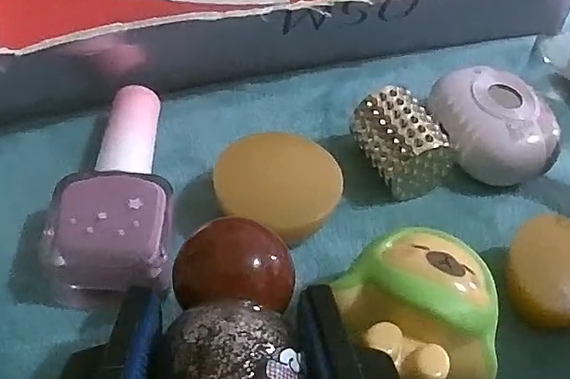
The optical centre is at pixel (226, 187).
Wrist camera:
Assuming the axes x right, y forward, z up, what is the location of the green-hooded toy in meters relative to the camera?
[0.044, 0.116, -0.033]
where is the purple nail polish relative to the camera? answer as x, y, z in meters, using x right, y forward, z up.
[-0.031, 0.149, -0.015]
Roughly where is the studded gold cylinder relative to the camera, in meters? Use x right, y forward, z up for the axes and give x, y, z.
[0.055, 0.172, 0.005]
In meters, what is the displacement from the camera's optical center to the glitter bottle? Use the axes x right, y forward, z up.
[0.001, 0.091, -0.037]
